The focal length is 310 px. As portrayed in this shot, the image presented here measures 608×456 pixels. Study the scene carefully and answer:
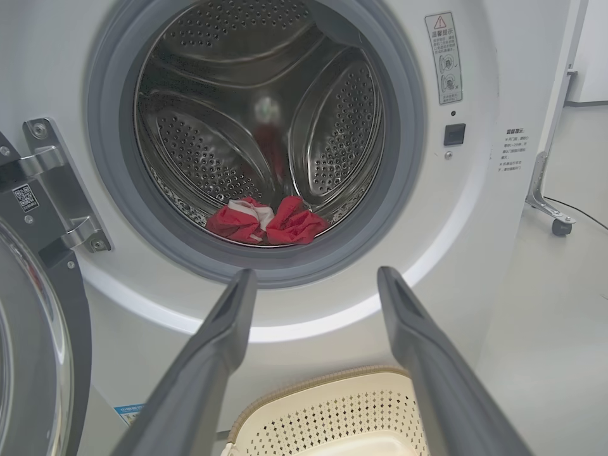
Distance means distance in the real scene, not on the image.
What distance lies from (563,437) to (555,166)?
1.35m

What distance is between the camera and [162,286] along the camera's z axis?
0.35 meters

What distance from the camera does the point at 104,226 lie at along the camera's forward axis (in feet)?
1.01

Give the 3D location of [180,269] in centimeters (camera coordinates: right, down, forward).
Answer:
(-13.5, 4.7, 34.5)

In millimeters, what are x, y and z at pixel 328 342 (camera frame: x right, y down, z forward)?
(31, 146, 395)

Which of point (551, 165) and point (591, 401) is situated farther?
point (551, 165)

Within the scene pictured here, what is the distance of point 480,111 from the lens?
0.29m

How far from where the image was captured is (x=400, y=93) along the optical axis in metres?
0.27

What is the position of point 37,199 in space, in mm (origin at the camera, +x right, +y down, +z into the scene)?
(-211, -22, 243)

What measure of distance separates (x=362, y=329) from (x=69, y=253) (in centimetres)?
32.0

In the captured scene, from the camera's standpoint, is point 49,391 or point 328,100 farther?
point 328,100

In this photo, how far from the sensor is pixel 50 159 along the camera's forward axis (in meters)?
0.26

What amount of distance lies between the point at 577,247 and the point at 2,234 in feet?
3.78

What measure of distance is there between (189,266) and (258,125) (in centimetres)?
35.2

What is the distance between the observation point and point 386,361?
1.405 ft

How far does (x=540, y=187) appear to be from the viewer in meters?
0.99

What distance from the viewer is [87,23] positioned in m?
0.23

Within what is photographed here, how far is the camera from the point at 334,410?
0.43 m

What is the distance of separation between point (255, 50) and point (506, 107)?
0.39m

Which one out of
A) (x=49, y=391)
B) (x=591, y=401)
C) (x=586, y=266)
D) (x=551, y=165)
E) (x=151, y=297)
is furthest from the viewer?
(x=551, y=165)

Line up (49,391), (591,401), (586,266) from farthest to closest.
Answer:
(586,266) → (591,401) → (49,391)

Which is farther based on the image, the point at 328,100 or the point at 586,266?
the point at 586,266

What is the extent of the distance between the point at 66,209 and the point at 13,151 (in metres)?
0.07
